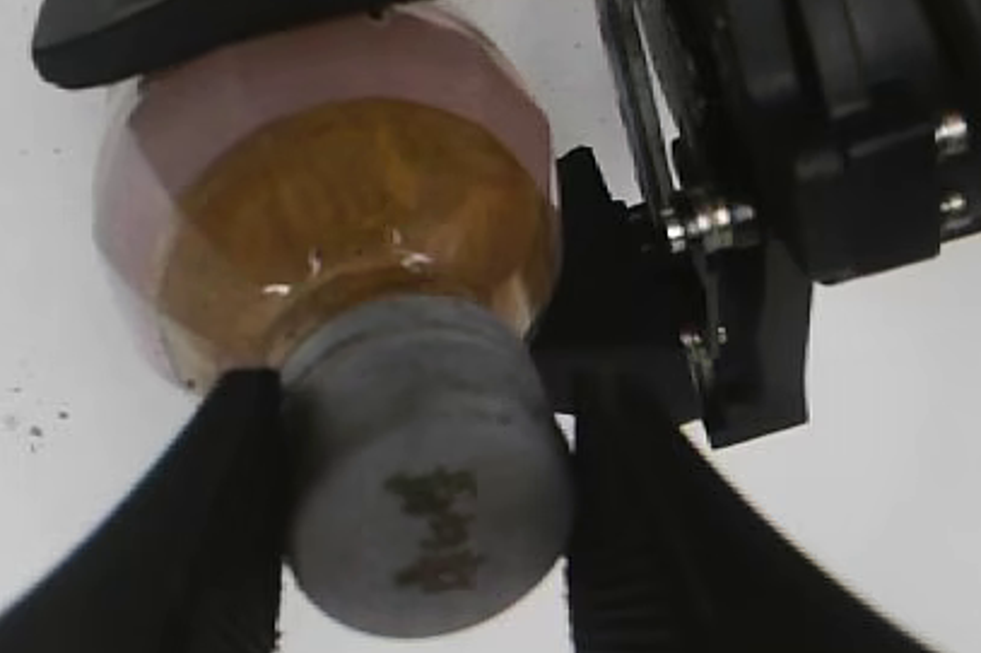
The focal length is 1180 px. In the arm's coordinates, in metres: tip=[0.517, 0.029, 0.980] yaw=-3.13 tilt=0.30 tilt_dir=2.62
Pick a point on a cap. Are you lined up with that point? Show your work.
Cap: at (427, 504)
Spot straight below the gripper: (433, 466)
Offset right in the picture ≈ -0.003 m
Offset up in the picture ≈ 0.007 m, after correcting for the viewing angle (in raw pixels, the point is below the landing spot)
Picture right, in the arm's axes = (cos(yaw), sin(yaw)) = (cos(-3.13), sin(-3.13)) = (-1.000, -0.012)
Picture up, in the arm's axes = (-sin(yaw), cos(yaw)) = (0.012, -1.000)
Move = offset right × picture right + offset up × picture up = -0.003 × (-1.000, -0.012) + 0.007 × (0.012, -1.000) = (0.003, -0.007) m
Target = tip + move = (0.517, 0.029) + (0.003, -0.007) = (0.520, 0.022) m
Distance to move = √(0.003² + (-0.007)²) = 0.008 m
Lined up (within 0.02 m)? 0.008 < 0.02, so yes
